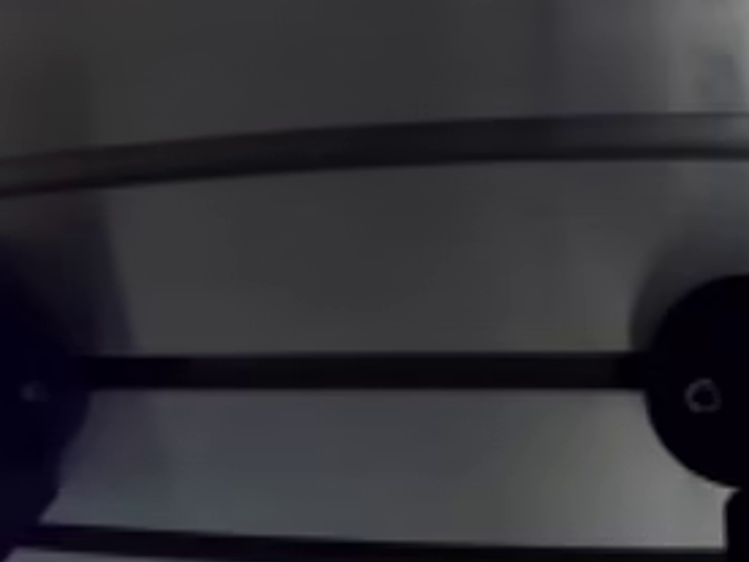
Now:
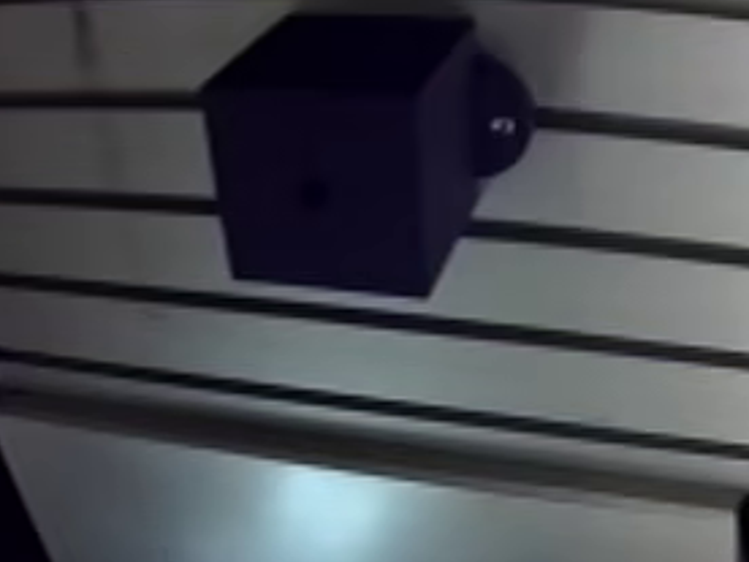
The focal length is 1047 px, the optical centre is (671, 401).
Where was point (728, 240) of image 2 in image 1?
[396, 533]
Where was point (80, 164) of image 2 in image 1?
out of view
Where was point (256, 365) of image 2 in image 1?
out of view
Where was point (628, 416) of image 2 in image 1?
out of view
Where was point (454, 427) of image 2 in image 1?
out of view
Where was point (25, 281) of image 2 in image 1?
out of view
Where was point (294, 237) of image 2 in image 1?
out of view
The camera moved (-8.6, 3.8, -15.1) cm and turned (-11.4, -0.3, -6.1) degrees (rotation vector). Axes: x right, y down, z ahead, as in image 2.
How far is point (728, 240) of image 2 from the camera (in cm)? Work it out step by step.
Match in image 1: (396, 533)
Lens distortion: too large to triangulate
Depth ≈ 39.4 cm
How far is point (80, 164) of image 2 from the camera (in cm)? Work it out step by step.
Match in image 1: out of view, so can't triangulate
Depth ≈ 39.7 cm
